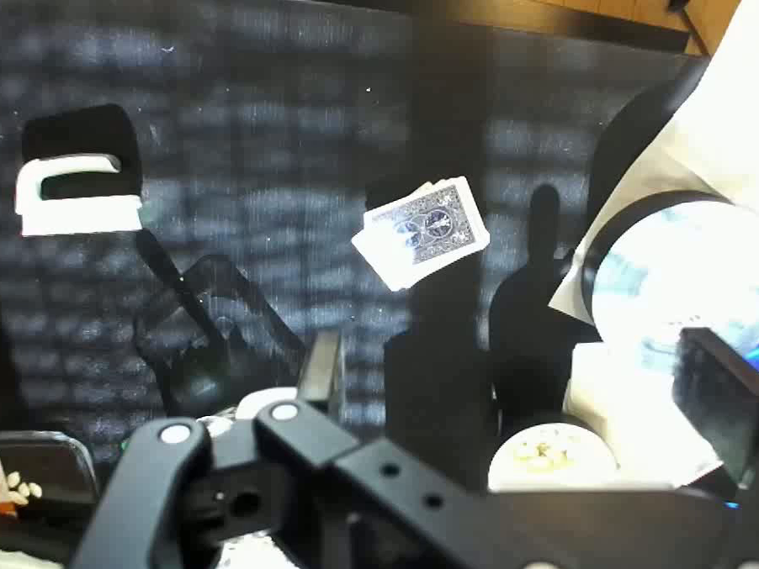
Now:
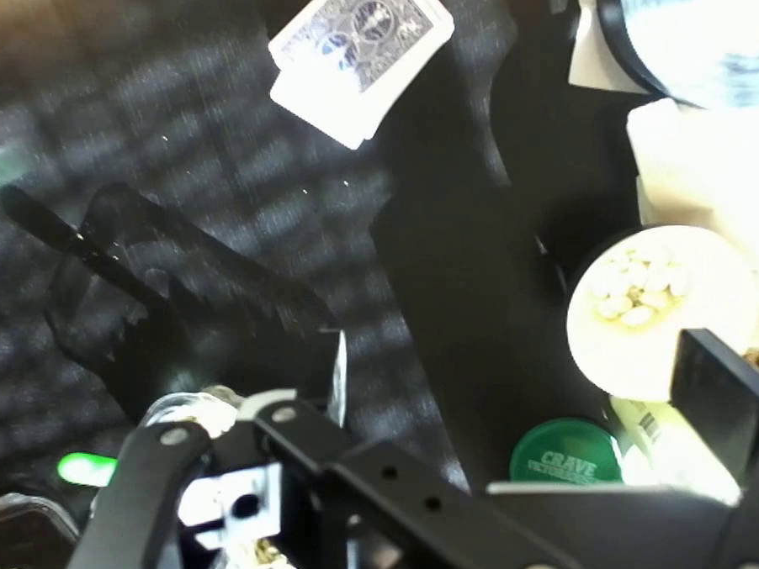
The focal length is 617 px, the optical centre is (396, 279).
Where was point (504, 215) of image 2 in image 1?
[477, 366]
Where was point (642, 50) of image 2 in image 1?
[597, 315]
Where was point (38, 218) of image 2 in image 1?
[156, 257]
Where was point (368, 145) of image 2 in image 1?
[404, 292]
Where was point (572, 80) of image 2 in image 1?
[551, 302]
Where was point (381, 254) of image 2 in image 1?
[385, 362]
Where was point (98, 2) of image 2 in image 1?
[260, 141]
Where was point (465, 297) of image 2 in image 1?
[431, 408]
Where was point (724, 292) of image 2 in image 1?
[597, 471]
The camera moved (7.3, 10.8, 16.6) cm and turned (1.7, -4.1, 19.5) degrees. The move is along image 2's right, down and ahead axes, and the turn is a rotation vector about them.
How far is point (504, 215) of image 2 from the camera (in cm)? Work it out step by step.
In image 1: (477, 366)
Lens distortion: small
With the camera's turn undone = (477, 366) rotated by (-1.7, 4.1, -19.5) degrees = (550, 346)
Disparity in y = 346 − 215 = 131 px
Pixels from centre = 346 − 279 = 67 px
Depth = (focal length × move down − pixels from centre × move ahead) ÷ disparity = (617 × 10.8 − 67 × 16.6) ÷ 131 = (6663.6 − 1112.2) ÷ 131 = 5551.4 ÷ 131 = 42.4 cm
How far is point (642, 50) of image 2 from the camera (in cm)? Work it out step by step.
In image 1: (597, 315)
Lens distortion: small
With the camera's turn undone = (597, 315) rotated by (-1.7, 4.1, -19.5) degrees = (650, 256)
Disparity in y = 256 − 50 = 206 px
Pixels from centre = 256 − 279 = -23 px
Depth = (focal length × move down − pixels from centre × move ahead) ÷ disparity = (617 × 10.8 − (-23) × 16.6) ÷ 206 = (6663.6 − (-381.8)) ÷ 206 = 7045.4 ÷ 206 = 34.2 cm
